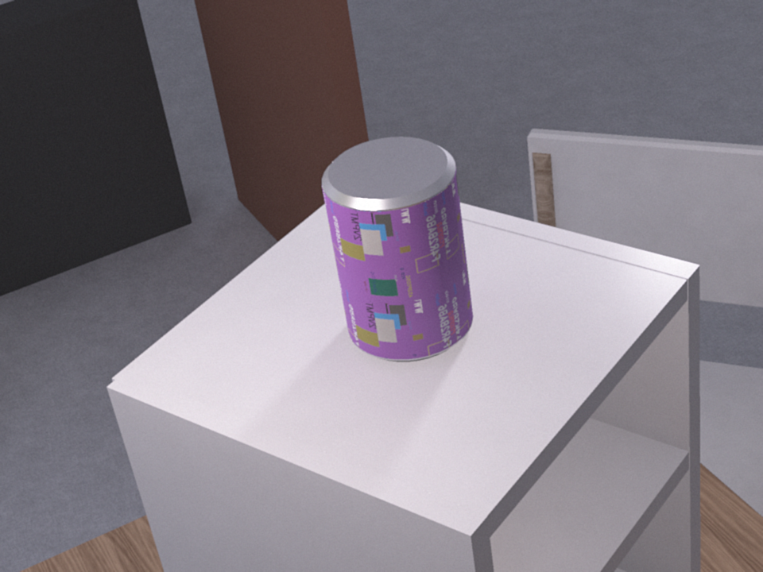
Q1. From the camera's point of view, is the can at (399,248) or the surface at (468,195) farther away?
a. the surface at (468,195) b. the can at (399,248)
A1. a

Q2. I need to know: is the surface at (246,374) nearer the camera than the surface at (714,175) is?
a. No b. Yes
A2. b

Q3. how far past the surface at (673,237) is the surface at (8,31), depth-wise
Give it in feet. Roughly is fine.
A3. 4 ft

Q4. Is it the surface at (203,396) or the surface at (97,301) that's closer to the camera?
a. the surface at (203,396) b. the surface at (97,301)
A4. a

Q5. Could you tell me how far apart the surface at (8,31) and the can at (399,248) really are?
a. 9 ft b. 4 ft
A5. a

